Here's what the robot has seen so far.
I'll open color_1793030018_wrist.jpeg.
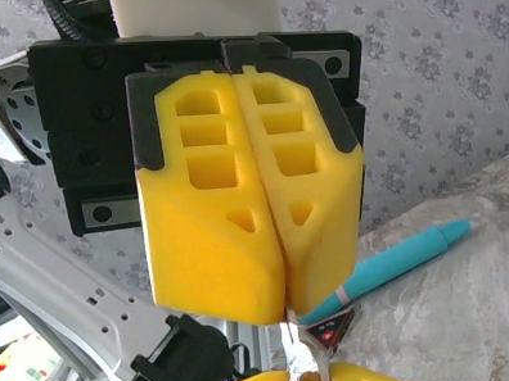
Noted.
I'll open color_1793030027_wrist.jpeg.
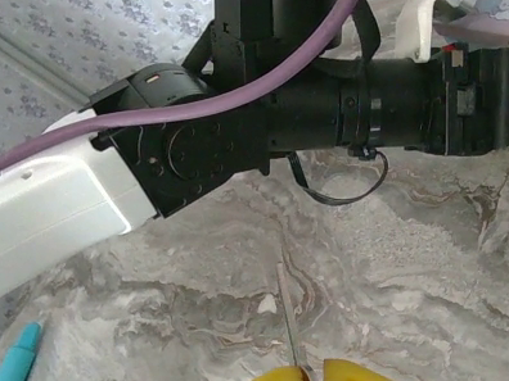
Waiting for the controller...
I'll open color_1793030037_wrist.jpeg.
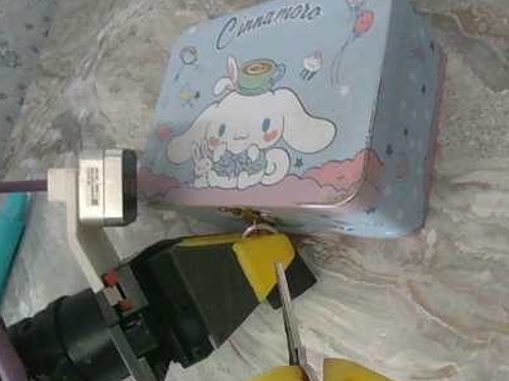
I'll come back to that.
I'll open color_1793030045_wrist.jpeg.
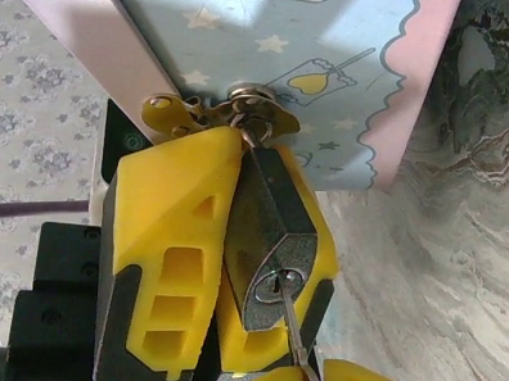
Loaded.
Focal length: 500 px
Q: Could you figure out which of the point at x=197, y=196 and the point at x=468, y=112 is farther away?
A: point at x=468, y=112
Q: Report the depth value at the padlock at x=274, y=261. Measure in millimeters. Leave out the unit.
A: 108
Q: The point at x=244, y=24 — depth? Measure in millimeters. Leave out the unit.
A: 100
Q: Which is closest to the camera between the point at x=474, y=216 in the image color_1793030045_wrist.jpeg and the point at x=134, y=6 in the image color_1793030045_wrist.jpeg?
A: point at x=134, y=6 in the image color_1793030045_wrist.jpeg
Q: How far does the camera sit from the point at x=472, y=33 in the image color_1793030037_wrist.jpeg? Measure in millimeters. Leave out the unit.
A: 290
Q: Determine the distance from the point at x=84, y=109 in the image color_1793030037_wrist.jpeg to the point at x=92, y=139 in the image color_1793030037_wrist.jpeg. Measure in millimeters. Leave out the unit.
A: 59
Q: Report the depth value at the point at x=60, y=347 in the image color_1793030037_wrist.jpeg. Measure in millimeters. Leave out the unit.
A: 263
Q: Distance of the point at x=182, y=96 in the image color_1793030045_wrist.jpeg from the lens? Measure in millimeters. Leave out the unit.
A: 124
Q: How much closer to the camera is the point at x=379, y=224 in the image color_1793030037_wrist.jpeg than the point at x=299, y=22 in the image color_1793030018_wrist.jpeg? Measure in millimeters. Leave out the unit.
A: 409
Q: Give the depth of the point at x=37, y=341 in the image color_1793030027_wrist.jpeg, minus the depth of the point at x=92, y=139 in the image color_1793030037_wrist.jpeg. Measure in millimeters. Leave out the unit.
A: 115
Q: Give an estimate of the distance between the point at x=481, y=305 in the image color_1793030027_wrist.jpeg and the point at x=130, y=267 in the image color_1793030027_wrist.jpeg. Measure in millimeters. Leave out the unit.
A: 430
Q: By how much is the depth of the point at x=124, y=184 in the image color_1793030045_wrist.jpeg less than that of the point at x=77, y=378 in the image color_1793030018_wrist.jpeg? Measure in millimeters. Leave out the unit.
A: 646
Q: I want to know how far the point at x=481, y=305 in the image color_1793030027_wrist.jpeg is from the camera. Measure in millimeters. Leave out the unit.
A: 307
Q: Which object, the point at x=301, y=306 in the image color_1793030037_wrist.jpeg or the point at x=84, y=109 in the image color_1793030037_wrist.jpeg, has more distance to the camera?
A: point at x=84, y=109 in the image color_1793030037_wrist.jpeg
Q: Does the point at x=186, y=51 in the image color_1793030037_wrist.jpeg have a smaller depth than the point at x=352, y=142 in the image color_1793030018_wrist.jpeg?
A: no
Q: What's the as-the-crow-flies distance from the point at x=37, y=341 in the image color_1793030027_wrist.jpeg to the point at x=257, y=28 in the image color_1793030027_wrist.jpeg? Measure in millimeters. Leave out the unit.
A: 574
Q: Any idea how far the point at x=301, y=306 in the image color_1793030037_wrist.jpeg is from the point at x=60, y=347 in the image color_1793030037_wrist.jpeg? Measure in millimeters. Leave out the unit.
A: 136
